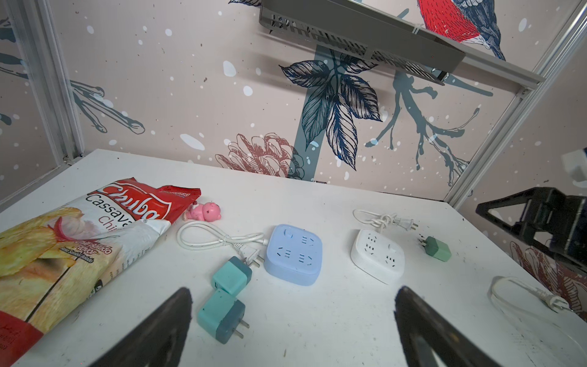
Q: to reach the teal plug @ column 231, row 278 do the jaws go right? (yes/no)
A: no
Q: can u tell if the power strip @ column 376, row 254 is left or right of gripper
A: right
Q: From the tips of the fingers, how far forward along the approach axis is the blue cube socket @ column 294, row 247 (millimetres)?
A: 217 millimetres
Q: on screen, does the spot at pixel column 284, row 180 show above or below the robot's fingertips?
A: above
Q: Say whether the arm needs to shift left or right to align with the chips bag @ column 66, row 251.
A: left
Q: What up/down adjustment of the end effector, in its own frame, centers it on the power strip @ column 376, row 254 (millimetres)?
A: down 220 millimetres
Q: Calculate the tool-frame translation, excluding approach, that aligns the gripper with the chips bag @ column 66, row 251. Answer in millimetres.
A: left 262 millimetres / down 91 millimetres
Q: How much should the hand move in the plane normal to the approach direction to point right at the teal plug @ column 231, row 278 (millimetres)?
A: left 86 millimetres / down 166 millimetres
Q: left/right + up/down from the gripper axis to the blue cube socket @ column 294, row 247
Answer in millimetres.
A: right 8 millimetres / down 180 millimetres
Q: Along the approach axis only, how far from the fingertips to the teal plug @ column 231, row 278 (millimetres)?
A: 146 millimetres
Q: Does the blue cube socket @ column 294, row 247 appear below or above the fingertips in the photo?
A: above
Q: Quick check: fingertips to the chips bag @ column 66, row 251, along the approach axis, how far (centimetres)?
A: 12.2 centimetres
